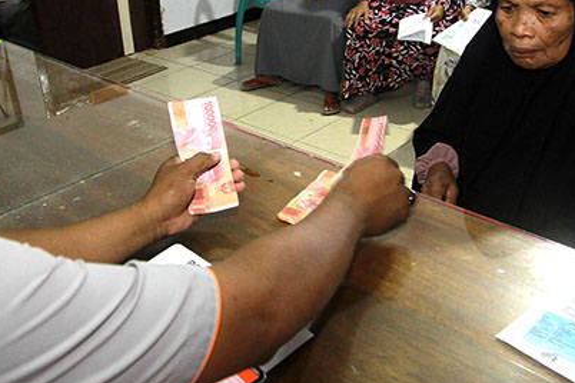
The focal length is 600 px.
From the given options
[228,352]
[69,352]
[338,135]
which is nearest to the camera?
[69,352]

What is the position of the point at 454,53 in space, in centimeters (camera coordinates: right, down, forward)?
(76, -65, 287)

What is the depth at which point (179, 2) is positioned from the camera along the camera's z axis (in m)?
4.71

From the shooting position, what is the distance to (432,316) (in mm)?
907

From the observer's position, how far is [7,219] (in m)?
1.14

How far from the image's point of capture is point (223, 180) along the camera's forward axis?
1.18 m

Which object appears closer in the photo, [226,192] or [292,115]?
[226,192]

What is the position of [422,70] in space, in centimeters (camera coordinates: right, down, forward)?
(81, -75, 376)

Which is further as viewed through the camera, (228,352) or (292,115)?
(292,115)

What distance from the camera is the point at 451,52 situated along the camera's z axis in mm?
2906

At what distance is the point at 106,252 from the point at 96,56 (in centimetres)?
377

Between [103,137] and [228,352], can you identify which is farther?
[103,137]

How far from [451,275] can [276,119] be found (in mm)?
2730

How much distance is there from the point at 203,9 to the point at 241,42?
0.70 metres

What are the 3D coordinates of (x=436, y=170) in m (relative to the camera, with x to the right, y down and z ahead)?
(0.37, -0.06, 1.59)

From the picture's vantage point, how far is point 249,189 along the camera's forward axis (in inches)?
47.7

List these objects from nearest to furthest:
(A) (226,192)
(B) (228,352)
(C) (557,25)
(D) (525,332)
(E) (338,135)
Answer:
(B) (228,352), (D) (525,332), (A) (226,192), (C) (557,25), (E) (338,135)

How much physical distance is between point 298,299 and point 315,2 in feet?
11.7

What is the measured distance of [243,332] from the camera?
61cm

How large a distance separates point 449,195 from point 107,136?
0.84 m

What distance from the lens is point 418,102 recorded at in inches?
151

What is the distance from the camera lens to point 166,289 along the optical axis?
55 centimetres

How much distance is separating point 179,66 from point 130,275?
4.08 m
